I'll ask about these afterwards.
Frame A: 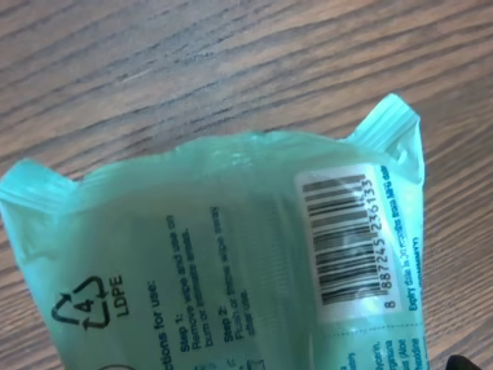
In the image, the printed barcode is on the right.
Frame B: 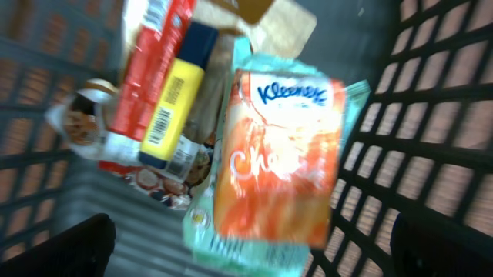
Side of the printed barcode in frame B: left.
